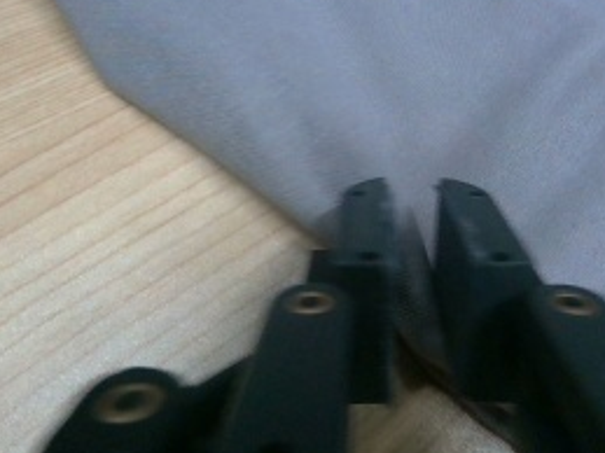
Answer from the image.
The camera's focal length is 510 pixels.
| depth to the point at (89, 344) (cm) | 11 |
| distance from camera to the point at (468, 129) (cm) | 12 |
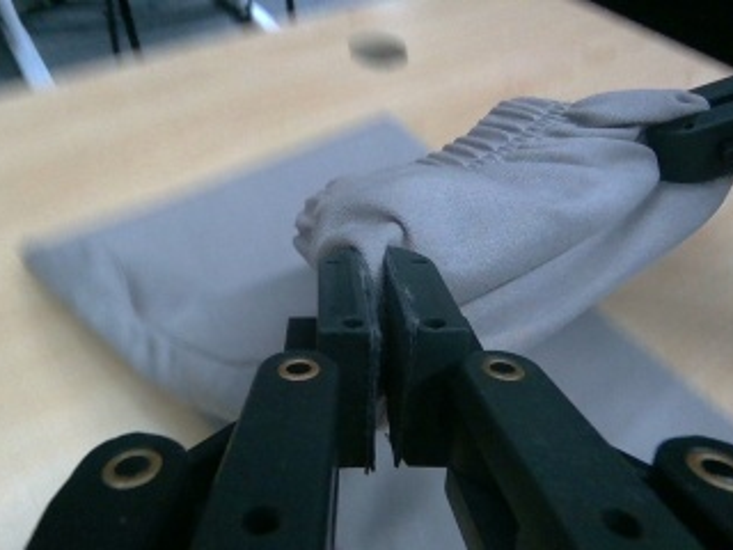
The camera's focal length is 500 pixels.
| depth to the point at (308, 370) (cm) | 7 |
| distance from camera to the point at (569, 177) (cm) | 15 |
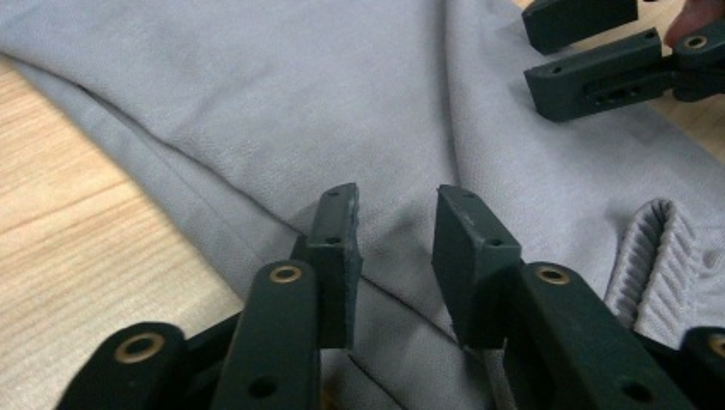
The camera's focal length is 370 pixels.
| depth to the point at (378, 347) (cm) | 9 |
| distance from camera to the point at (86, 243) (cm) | 10 |
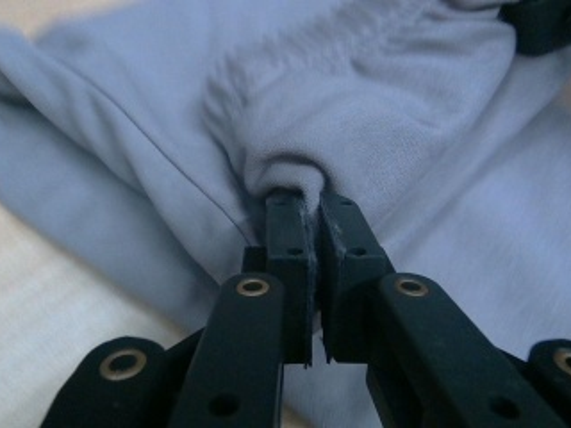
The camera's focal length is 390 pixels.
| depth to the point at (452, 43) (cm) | 16 |
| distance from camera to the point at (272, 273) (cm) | 8 |
